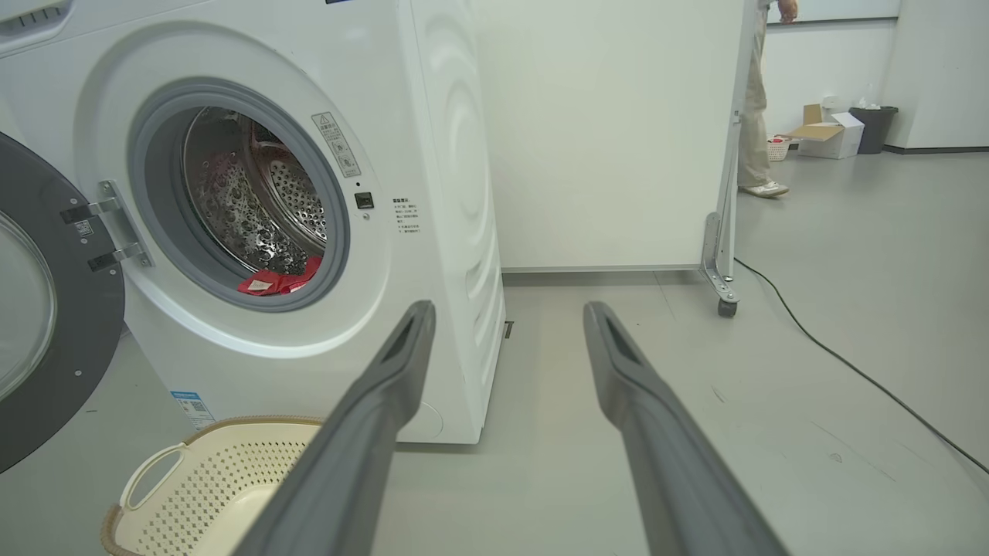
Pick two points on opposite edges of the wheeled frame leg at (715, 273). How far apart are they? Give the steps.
Real size ≈ 23.9 cm
Edge pixels: (705, 222), (725, 317)
Apparent size = sqrt((725 - 705)^2 + (317 - 222)^2) = 97 px
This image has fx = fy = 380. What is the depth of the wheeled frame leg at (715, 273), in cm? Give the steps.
Distance from the camera = focal length * real size / apparent size = 380 * 23.9 / 97 = 93.6 cm
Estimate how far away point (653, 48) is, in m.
0.781
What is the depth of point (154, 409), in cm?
83.5
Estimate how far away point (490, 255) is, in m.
0.798
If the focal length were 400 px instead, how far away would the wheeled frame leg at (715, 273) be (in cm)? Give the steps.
Distance from the camera = focal length * real size / apparent size = 400 * 23.9 / 97 = 98.6 cm
